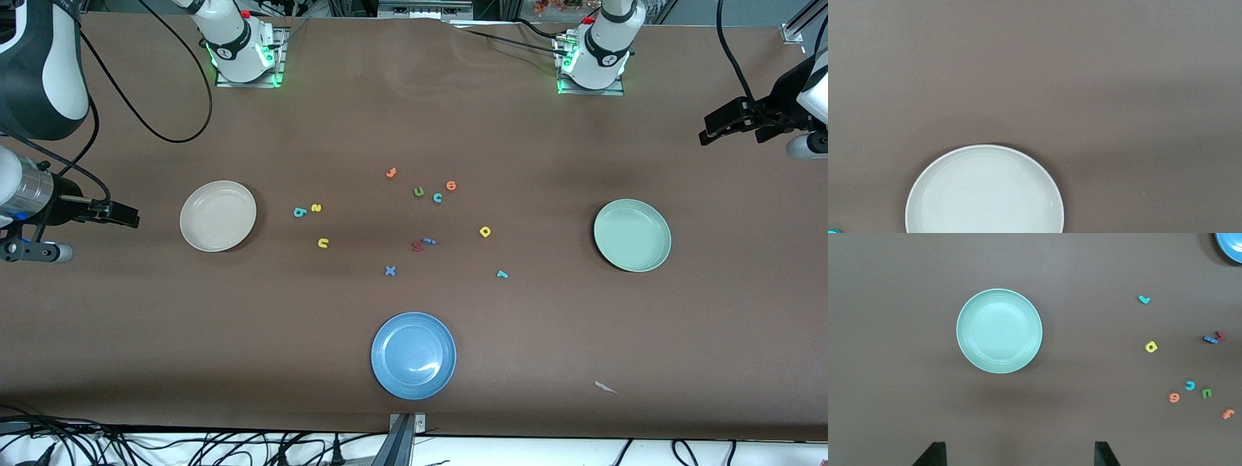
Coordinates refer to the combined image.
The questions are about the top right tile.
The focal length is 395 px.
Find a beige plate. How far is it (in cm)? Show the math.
Pixel: (985, 216)
Opposite edges: (904, 217), (1064, 217)
Size in the image = 1064 - 904 = 160 px
True size ~ 20.1 cm
Distance = focal length * true size / size in the image = 395 * 20.1 / 160 = 49.6 cm
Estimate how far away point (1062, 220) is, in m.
0.502
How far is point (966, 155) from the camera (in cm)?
48.9
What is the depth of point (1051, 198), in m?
0.504
